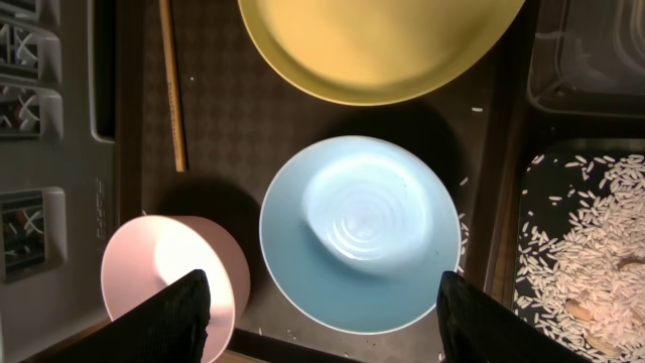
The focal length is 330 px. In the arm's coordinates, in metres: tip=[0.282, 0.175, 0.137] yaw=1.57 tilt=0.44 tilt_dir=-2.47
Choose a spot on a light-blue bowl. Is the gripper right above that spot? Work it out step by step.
Light-blue bowl: pixel (361, 238)
Going straight down, the gripper lands at: (377, 212)
Error right in the image ≈ -0.012 m
Error up in the image ≈ -0.020 m
Image right, in the arm's axes = (cos(yaw), sin(yaw)) = (cos(1.57), sin(1.57)) = (0.001, 1.000)
Image up, in the arm's axes = (-sin(yaw), cos(yaw)) = (-1.000, 0.001)
Move = error right · image right + error up · image up = -0.012 · (0.001, 1.000) + (-0.020) · (-1.000, 0.001) = (0.020, -0.012) m
Target = tip + move = (0.282, 0.175) + (0.020, -0.012) = (0.302, 0.163) m
Length of the move = √(0.020² + (-0.012)²) = 0.023 m
Lined up (within 0.02 m)? 0.023 ≥ 0.02, so no
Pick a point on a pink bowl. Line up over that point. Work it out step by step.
Pink bowl: pixel (159, 246)
Going straight down, the gripper lands at: (377, 212)
Error right in the image ≈ -0.190 m
Error up in the image ≈ -0.042 m
Image right, in the arm's axes = (cos(yaw), sin(yaw)) = (cos(1.57), sin(1.57)) = (0.001, 1.000)
Image up, in the arm's axes = (-sin(yaw), cos(yaw)) = (-1.000, 0.001)
Move = error right · image right + error up · image up = -0.190 · (0.001, 1.000) + (-0.042) · (-1.000, 0.001) = (0.042, -0.190) m
Target = tip + move = (0.282, 0.175) + (0.042, -0.190) = (0.324, -0.015) m
Length of the move = √(0.042² + (-0.190)²) = 0.195 m
Lined up to begin with (within 0.02 m)? 0.195 ≥ 0.02, so no
